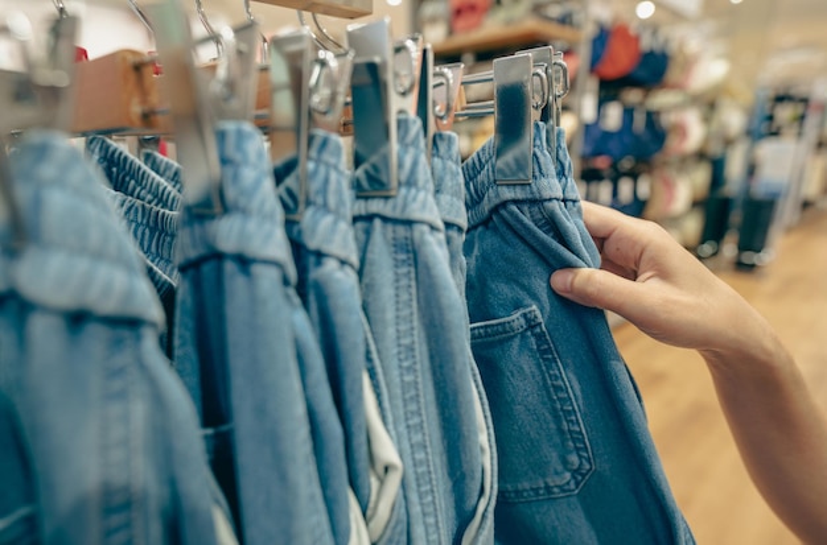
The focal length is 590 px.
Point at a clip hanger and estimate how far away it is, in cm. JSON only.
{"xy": [304, 100], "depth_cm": 25.4}
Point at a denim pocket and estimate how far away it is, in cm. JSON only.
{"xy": [531, 409], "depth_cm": 37.2}
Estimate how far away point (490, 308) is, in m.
0.383
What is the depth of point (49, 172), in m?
0.202
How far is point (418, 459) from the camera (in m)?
0.283
